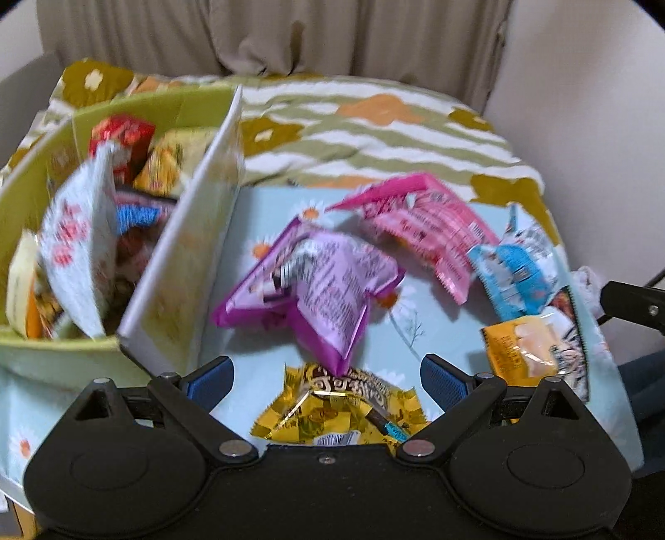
the spot at pixel (415, 272) distance to camera (centimeters): 31
light blue daisy-print tabletop pixel: (249, 233)
sensor-to-spot at pixel (322, 114) distance (centimeters): 85
